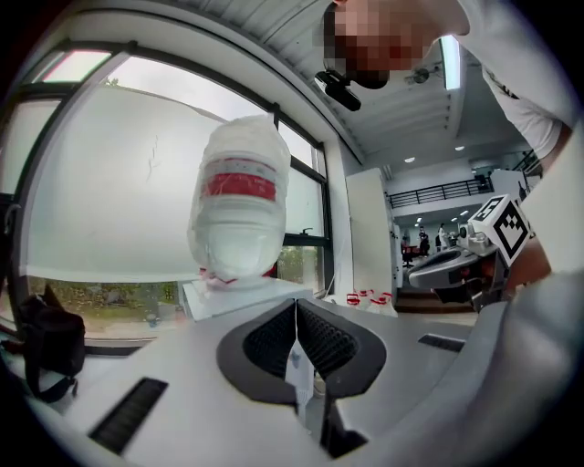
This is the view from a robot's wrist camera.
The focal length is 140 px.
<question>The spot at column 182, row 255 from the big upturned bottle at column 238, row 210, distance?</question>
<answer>63.5 centimeters</answer>
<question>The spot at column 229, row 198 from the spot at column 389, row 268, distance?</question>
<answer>148.6 centimeters</answer>
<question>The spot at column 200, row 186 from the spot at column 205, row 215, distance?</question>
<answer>9.1 centimeters</answer>
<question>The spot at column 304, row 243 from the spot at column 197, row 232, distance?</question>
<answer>112.8 centimeters</answer>
